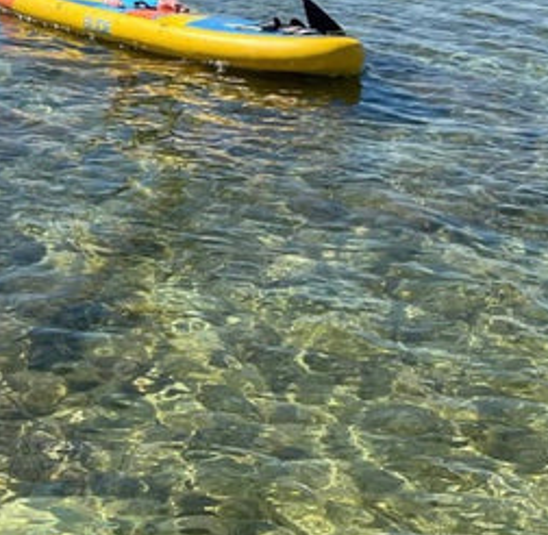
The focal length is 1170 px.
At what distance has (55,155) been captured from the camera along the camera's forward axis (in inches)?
346

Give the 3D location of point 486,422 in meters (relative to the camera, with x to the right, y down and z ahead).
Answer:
(1.01, 0.74, 5.63)

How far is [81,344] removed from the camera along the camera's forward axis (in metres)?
6.15

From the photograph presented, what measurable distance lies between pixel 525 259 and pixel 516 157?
6.63ft

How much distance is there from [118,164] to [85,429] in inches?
143

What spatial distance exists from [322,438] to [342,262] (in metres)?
1.99

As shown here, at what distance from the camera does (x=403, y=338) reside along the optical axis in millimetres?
6359

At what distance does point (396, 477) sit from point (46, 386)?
1788mm

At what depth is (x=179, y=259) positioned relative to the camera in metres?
7.20

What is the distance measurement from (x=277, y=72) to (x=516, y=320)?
4.84 m

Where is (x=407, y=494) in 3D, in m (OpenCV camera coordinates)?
(0.58, 0.98, 5.09)

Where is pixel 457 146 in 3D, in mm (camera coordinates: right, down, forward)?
(1475, -971, 9394)

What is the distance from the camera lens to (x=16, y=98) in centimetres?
1003

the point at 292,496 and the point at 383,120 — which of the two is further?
the point at 383,120

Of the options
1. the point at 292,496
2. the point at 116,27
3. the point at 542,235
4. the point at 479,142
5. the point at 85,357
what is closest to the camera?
the point at 292,496

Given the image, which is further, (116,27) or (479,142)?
(116,27)

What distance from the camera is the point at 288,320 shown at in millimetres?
6473

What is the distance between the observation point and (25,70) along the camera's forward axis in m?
10.8

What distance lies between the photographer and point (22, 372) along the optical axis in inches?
230

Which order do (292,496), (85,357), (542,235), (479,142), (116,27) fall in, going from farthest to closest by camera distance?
(116,27), (479,142), (542,235), (85,357), (292,496)

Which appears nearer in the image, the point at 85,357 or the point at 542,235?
the point at 85,357

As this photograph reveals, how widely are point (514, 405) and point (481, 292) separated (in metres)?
1.23

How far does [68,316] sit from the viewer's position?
6.44m
